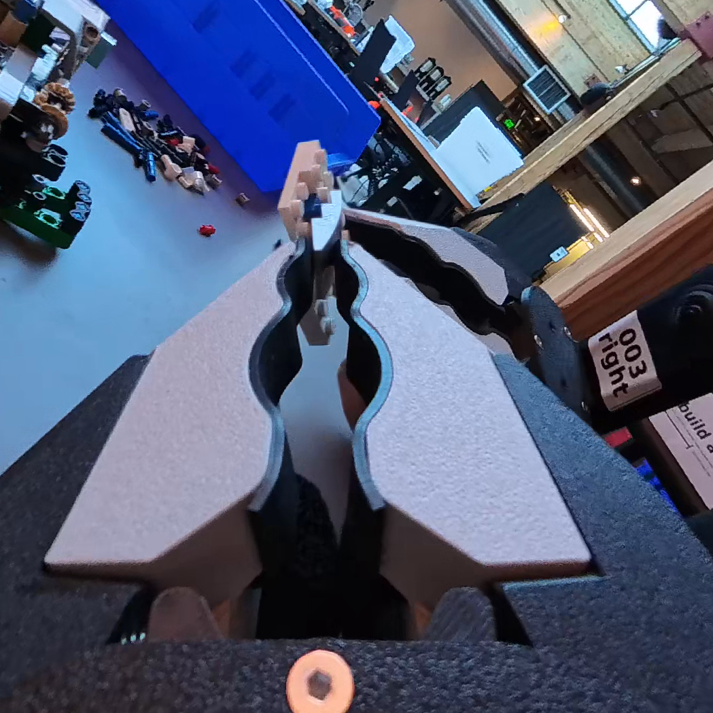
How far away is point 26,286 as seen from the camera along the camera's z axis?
19.8cm

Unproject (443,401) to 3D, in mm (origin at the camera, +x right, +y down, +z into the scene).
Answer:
(13, 6, 89)

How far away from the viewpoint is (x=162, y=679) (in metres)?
0.052

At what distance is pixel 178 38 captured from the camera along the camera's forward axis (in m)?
0.420

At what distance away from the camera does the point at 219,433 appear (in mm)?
81

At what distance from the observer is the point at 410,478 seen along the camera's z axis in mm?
76

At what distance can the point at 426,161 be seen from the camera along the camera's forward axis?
119.90 inches

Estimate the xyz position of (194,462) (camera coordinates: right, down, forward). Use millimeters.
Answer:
(-23, 14, 77)

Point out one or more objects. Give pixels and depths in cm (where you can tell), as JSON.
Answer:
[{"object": "grey plate", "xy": [318, 317]}, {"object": "white assembly", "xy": [304, 179], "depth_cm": 14.7}]

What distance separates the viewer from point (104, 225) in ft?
0.842

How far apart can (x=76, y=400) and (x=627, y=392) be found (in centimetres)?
22.8

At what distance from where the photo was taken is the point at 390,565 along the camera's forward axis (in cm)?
7.6
